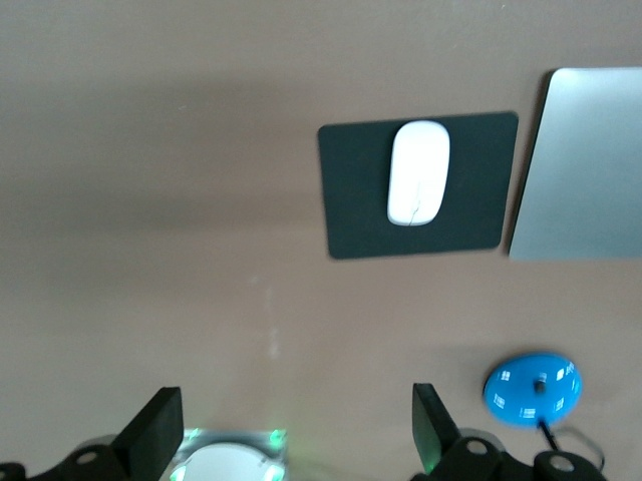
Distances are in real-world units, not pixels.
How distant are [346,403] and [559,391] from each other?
308 millimetres

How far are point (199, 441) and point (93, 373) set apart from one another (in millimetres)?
204

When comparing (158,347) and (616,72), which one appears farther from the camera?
(158,347)

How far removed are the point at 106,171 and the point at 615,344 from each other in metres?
0.698

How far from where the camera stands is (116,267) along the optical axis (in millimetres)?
481

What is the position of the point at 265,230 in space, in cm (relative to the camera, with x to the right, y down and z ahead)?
(-6.9, -1.6, 45.8)

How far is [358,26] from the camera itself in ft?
1.169

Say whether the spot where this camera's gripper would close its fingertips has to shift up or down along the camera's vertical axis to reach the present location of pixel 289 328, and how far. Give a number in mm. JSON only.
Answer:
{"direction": "down", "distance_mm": 51}

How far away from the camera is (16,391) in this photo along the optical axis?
587mm

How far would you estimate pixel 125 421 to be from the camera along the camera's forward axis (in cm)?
62.0

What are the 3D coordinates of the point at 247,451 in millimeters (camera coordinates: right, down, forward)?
(-126, 339, 633)

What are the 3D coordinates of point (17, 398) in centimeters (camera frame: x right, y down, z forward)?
(-47.2, 23.7, 59.4)

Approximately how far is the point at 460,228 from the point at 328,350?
24.6cm

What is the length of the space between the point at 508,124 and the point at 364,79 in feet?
0.515

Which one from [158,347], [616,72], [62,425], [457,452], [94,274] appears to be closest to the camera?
[457,452]

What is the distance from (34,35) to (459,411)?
28.07 inches

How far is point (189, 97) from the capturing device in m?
0.385

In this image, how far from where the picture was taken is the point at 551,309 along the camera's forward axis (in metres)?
0.516

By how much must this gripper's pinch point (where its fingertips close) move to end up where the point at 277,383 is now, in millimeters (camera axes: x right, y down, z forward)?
(-60, 145, 416)

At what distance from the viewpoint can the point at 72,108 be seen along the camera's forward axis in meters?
0.389

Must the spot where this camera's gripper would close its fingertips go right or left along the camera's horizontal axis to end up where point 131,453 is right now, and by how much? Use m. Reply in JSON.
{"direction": "left", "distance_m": 0.046}

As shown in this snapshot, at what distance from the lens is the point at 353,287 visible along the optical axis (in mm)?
497

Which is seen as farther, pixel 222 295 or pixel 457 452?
pixel 222 295

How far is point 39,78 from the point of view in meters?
0.376

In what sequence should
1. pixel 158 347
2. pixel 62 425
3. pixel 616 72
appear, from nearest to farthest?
pixel 616 72 → pixel 158 347 → pixel 62 425

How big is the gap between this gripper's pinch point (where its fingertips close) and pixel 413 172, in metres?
0.301

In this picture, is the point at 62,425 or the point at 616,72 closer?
the point at 616,72
